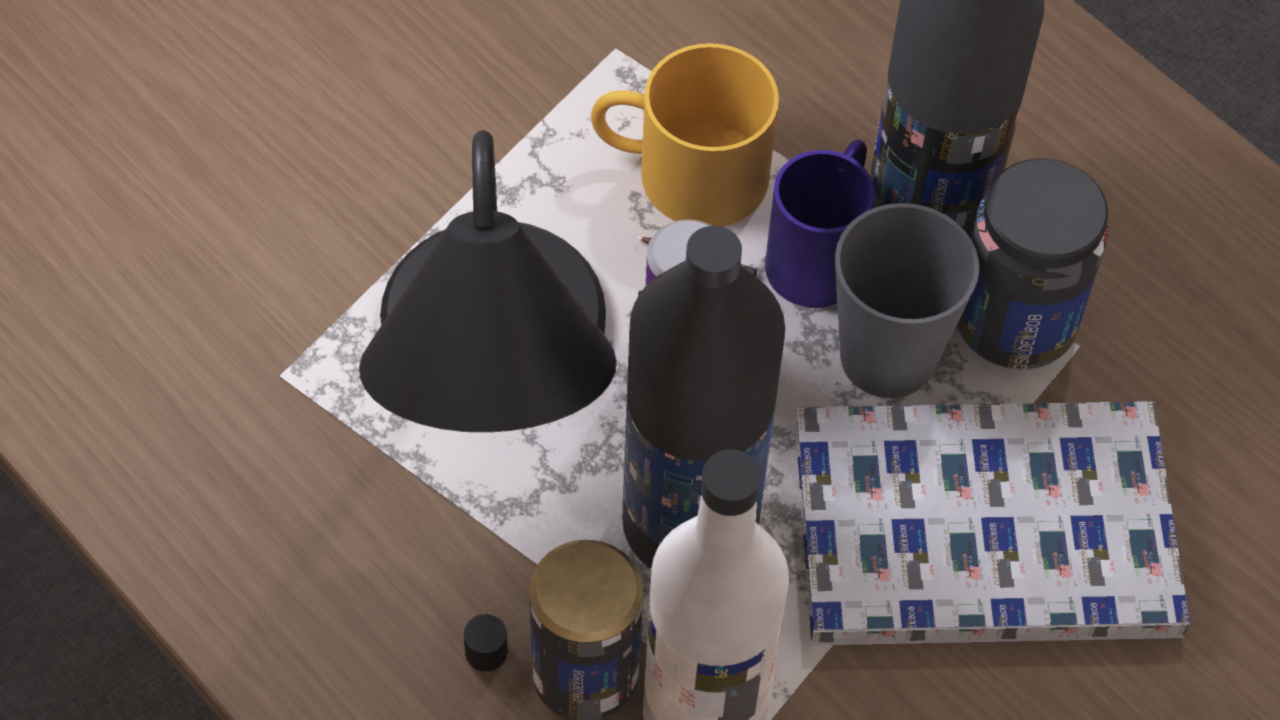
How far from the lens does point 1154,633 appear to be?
1577mm

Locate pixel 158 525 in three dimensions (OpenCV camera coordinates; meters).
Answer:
(-0.307, 0.106, 1.610)

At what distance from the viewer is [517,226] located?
142.2 cm

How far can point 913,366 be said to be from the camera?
64.06 inches

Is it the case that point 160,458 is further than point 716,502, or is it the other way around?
point 160,458

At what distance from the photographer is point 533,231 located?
1.711 m

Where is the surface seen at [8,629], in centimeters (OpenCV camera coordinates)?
(-59.8, 25.5, 238.7)

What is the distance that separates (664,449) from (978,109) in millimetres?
306

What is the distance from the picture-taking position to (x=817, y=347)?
168.9 centimetres

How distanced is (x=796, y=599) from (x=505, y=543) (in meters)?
0.188

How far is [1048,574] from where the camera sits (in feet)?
5.190

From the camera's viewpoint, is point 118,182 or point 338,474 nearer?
point 338,474

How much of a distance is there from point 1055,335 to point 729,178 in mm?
240

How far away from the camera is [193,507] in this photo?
5.305 ft

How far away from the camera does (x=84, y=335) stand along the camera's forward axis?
168.2 centimetres

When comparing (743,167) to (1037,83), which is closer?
(743,167)

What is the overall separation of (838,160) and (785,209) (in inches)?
2.23
